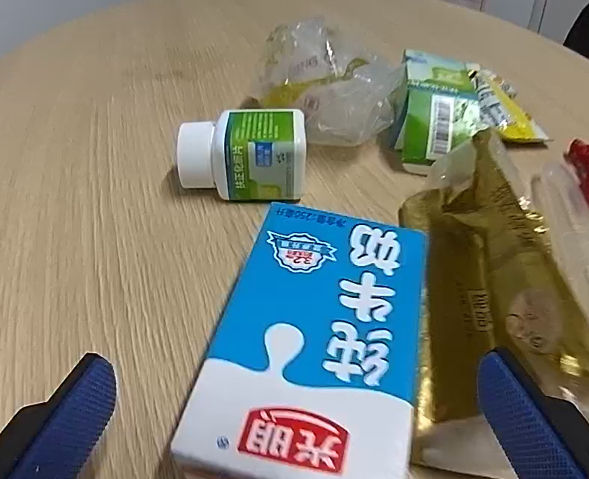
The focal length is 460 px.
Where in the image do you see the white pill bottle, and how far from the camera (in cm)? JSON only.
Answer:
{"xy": [247, 155], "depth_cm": 22.2}

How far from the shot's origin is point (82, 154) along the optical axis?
27.7 centimetres

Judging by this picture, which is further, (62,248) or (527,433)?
(62,248)

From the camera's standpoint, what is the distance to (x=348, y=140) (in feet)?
0.876

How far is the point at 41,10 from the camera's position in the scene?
80.9 centimetres

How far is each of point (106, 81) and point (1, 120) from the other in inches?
3.94

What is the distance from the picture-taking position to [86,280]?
0.654ft

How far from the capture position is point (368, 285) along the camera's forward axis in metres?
0.154

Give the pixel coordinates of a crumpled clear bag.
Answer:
[322,80]

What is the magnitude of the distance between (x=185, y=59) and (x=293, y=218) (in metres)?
0.293

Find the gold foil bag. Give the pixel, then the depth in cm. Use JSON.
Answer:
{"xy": [492, 281], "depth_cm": 15.6}

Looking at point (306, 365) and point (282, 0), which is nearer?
point (306, 365)

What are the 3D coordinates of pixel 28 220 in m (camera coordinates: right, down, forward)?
(-0.150, -0.010, 0.227)

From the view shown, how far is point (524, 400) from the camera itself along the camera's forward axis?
86 millimetres

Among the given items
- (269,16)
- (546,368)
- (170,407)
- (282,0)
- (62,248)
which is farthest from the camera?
(282,0)

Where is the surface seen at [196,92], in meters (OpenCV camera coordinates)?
(-0.077, -0.117, 0.345)

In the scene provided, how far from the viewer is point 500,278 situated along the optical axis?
0.148 m

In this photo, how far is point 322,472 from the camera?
107 millimetres

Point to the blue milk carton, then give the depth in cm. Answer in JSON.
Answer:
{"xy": [322, 342], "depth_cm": 13.8}

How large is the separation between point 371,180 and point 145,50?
291mm

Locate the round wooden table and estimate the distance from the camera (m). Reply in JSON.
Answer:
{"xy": [16, 192], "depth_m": 0.245}

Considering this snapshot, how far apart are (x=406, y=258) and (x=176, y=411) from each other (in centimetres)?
10.2
